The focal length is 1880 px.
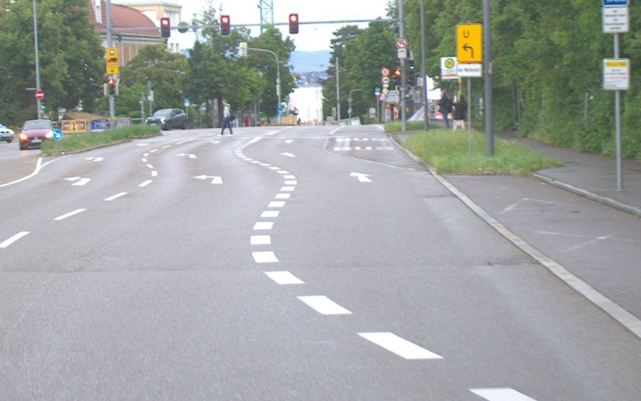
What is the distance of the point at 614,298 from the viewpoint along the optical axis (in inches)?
607

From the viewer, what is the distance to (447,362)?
39.1 ft

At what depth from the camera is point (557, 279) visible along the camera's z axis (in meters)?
17.6

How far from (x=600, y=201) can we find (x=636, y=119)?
67.6ft

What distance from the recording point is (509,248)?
2165 cm

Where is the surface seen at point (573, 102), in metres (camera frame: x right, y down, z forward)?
(8.34, -3.22, 62.30)

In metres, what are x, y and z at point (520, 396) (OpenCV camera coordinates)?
(1.10, 1.07, 10.46)

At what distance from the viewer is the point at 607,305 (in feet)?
49.7

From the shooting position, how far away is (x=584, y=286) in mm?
16701

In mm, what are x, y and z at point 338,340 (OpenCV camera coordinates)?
(121, 955, 12939)

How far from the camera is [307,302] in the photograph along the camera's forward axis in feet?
51.4

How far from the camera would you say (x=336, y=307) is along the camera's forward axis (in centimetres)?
1546

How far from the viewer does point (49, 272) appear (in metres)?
19.0
